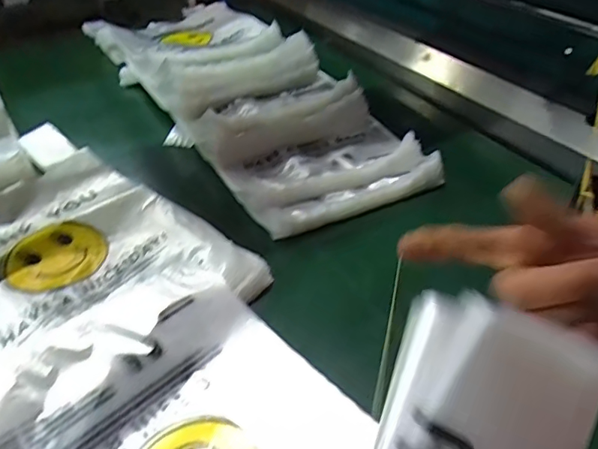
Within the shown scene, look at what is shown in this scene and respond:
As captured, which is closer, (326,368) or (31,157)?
(326,368)

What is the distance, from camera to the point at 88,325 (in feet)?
1.641

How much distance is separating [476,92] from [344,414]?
25.18 inches

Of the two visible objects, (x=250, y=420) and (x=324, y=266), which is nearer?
(x=250, y=420)

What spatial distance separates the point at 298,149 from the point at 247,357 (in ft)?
1.321

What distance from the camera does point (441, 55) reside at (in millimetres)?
934

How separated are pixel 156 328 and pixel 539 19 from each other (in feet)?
2.111

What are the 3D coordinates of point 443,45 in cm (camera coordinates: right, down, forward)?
(25.8, -31.9, 90.2)

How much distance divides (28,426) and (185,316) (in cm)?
16.7

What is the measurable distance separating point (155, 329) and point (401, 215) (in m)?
0.371

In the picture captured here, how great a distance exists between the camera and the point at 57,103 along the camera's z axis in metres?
1.008

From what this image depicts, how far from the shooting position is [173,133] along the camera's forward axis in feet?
2.894

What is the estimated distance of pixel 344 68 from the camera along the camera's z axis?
114.1cm

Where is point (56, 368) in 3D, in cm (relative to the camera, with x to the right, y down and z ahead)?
(-22.6, 13.4, 47.2)

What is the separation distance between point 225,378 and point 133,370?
0.293ft

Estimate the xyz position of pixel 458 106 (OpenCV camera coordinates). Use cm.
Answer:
(29.2, -21.5, 92.8)

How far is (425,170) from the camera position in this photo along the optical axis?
28.56 inches

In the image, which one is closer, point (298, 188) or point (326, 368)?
point (326, 368)

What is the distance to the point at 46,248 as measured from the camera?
0.633 m

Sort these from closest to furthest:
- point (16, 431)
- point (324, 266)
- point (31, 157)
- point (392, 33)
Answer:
point (16, 431)
point (324, 266)
point (31, 157)
point (392, 33)

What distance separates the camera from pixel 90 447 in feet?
1.470

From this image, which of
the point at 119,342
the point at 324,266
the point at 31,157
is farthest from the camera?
the point at 31,157

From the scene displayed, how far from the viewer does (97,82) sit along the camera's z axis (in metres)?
1.042
